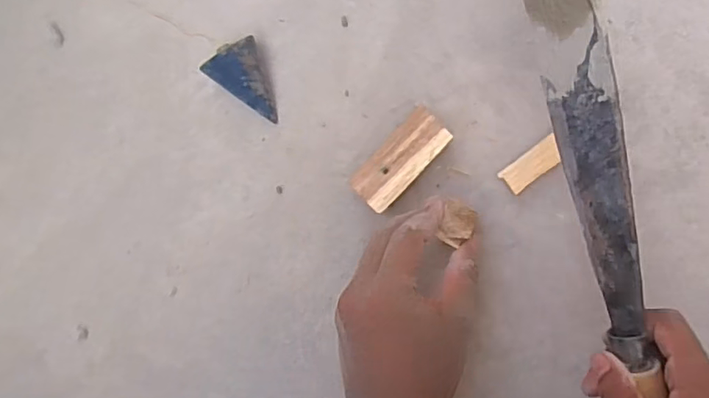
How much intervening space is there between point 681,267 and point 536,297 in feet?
0.377

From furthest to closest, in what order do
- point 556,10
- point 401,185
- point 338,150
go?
point 338,150
point 401,185
point 556,10

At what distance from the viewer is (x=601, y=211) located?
320 millimetres

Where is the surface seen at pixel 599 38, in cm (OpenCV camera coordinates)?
(13.6, -8.9, 28.9)

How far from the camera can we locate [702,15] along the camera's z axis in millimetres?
418

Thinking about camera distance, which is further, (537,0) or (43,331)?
(43,331)

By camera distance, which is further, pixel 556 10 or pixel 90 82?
pixel 90 82

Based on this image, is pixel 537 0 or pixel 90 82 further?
pixel 90 82

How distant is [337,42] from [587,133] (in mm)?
220

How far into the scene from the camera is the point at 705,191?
0.412m

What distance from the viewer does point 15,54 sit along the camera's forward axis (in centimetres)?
45.5

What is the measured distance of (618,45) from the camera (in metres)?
0.424

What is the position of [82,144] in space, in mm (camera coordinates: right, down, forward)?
(-214, -45, 458)

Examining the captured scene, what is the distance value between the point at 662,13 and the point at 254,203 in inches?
14.34

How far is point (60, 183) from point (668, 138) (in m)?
0.484

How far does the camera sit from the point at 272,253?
448 millimetres

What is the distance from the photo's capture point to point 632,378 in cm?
31.5

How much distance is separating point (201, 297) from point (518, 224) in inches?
10.06

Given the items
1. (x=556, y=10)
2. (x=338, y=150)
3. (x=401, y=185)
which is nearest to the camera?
(x=556, y=10)

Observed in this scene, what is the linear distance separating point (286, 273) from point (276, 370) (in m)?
0.075

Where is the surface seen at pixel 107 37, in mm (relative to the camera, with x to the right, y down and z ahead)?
(-200, -133, 462)

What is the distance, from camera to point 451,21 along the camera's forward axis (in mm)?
437

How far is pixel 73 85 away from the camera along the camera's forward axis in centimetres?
45.6
